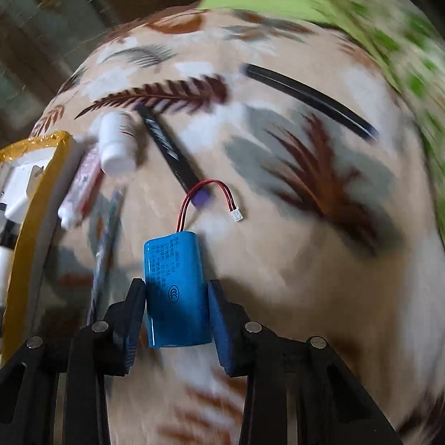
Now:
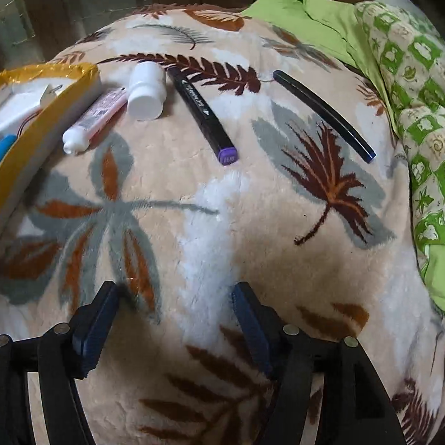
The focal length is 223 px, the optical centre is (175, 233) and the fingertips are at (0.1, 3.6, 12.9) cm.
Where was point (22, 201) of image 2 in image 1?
[44, 277]
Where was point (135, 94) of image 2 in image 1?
[105, 156]
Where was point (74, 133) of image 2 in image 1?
[65, 211]
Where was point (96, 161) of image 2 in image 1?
[91, 230]
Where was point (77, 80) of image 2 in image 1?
[54, 153]
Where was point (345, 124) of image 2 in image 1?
[333, 104]
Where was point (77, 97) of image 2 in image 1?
[59, 170]
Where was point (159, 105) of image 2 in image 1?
[130, 159]
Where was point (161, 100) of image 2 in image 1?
[131, 151]
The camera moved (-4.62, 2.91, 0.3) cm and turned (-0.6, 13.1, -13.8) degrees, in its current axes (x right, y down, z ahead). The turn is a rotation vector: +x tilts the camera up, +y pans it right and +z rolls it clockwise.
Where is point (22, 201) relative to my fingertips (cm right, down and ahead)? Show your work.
Match in image 1: (44, 277)
Lens distortion: noticeable, but triangulation still works here
With the camera's turn undone = (44, 277) rotated by (0.6, -13.1, 13.8) degrees = (-45, 237)
Disparity in x = -45 - 22 = -67 px
Pixels from centre = -45 - 175 = -220 px
Depth = (focal length · move right - pixels from centre · move ahead) / disparity = (223 · (-4.62) - (-220) · 0.3) / (-67) = (-1030.26 - (-66)) / (-67) = -964.26 / (-67) = 14.4 cm
Right of the camera ≈ -12.1 cm
Down from the camera ≈ -2.5 cm
Offset = (right, down, depth) - fingertips = (-12.1, -2.5, 14.4) - (0.1, 3.6, 12.9) = (-12.2, -6.1, 1.5) cm
Would the fingertips close on that exact spot? no
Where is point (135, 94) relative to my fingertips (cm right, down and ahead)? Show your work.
Match in image 1: (105, 156)
Lens distortion: noticeable, but triangulation still works here
With the camera's turn undone = (105, 156) rotated by (0.6, -13.1, 13.8) degrees = (68, 123)
Disparity in x = 68 - 135 = -67 px
Pixels from centre = 68 - 175 = -107 px
Depth = (focal length · move right - pixels from centre · move ahead) / disparity = (223 · (-4.62) - (-107) · 0.3) / (-67) = (-1030.26 - (-32.1)) / (-67) = -998.16 / (-67) = 14.9 cm
Right of the camera ≈ -3.1 cm
Down from the camera ≈ -10.9 cm
Offset = (right, down, depth) - fingertips = (-3.1, -10.9, 14.9) - (0.1, 3.6, 12.9) = (-3.2, -14.5, 2.0) cm
Would the fingertips close on that exact spot? no
